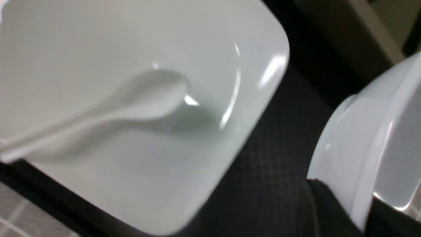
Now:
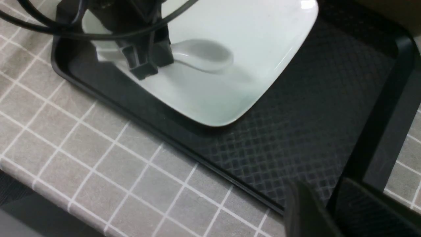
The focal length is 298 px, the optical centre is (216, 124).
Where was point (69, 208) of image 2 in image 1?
out of view
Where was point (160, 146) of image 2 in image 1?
[70, 232]
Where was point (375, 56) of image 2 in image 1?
hidden
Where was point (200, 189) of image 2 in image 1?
out of view
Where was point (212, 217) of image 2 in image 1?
out of view
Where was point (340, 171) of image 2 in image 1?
out of view
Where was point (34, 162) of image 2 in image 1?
out of view
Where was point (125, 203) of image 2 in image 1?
out of view
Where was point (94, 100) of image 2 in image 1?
out of view
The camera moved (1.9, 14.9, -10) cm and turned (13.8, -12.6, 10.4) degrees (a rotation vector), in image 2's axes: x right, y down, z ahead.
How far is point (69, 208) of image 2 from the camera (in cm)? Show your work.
In image 1: out of view, so can't triangulate
Depth ~ 32.6 cm
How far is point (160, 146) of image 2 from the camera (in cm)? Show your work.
In image 1: (70, 232)
Lens distortion: small
With the camera's turn undone = (70, 232) rotated by (-13.8, 12.6, -10.4) degrees = (160, 332)
Shift in y = 332 - 146 = 186 px
Pixels from centre = 332 - 124 = 208 px
Depth = (focal length * move down - pixels from centre * move ahead) / shift = (298 * 14.9 - 208 * (-10)) / 186 = (4440.2 - (-2080)) / 186 = 6520.2 / 186 = 35.1 cm
